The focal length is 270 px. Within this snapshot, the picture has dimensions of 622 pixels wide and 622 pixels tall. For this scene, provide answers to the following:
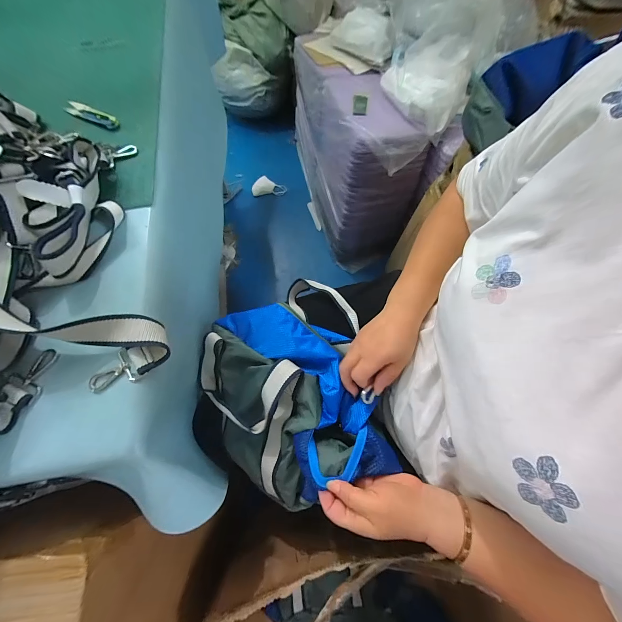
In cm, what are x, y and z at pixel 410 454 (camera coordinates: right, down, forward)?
(13.4, 19.3, 36.8)

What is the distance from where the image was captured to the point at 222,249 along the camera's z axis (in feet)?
3.590

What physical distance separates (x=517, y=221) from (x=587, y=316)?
8.4cm

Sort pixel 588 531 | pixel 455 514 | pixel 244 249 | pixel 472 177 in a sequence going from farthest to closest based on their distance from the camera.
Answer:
1. pixel 244 249
2. pixel 472 177
3. pixel 455 514
4. pixel 588 531

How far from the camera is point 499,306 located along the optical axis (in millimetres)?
215

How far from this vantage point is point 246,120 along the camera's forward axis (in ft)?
4.691

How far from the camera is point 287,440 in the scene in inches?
15.76

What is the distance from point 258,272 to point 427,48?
2.936ft

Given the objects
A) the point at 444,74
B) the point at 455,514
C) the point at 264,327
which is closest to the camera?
the point at 455,514

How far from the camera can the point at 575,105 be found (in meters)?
0.197

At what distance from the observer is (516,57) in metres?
0.448

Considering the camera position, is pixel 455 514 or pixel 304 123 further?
pixel 304 123

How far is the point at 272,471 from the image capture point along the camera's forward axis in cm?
41.1

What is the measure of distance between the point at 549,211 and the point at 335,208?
2.879 ft

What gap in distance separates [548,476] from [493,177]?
0.279 meters

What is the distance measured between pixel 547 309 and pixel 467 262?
0.238ft

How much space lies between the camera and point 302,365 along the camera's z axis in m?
0.417

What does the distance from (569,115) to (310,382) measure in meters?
0.361

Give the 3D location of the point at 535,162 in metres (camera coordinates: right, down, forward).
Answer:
(0.189, -0.125, 0.229)

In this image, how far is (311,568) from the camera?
421mm

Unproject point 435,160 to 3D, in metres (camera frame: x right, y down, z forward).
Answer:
(0.383, -0.461, 0.837)

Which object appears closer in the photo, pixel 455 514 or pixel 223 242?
pixel 455 514

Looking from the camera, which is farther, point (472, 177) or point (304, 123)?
point (304, 123)
